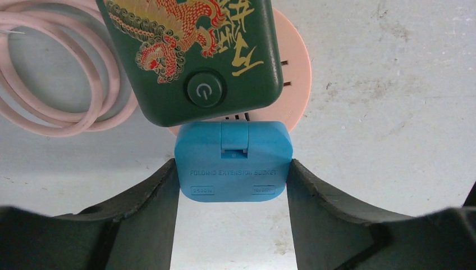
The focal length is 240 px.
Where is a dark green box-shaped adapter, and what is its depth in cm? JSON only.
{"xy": [197, 45], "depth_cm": 8.4}
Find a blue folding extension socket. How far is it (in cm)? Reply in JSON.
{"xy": [233, 154], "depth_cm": 13.4}
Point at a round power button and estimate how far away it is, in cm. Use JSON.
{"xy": [204, 86], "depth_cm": 8.7}
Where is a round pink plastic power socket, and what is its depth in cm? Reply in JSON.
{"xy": [284, 112], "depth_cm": 15.6}
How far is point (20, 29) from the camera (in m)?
0.16
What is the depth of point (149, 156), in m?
0.20
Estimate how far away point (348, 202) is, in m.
0.08
